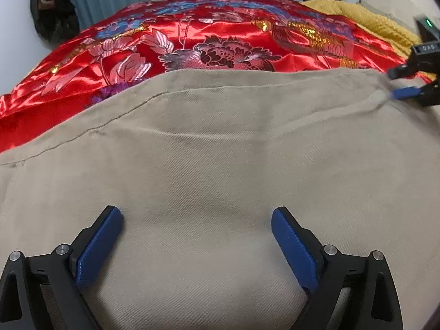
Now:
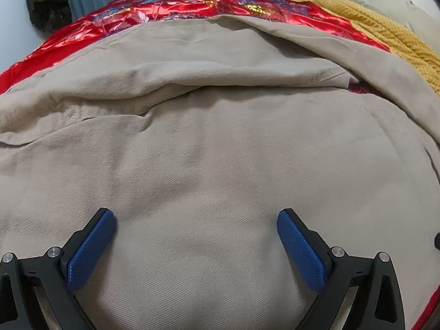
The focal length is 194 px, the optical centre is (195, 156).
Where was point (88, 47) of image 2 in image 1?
[74, 115]
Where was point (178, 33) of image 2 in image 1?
[250, 108]
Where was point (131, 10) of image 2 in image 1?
[145, 29]
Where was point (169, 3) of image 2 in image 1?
[200, 20]
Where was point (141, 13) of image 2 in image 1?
[160, 35]
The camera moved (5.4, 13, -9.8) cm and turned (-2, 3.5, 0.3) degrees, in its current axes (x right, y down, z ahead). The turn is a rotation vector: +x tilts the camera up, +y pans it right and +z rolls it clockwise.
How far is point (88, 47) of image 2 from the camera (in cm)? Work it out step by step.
Match in image 1: (74, 115)
Lens distortion: too large to triangulate
Depth by eye ≈ 23.1 cm
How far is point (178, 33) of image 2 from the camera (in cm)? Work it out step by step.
Match in image 1: (250, 108)
Lens distortion: too large to triangulate
Depth by eye ≈ 22.6 cm
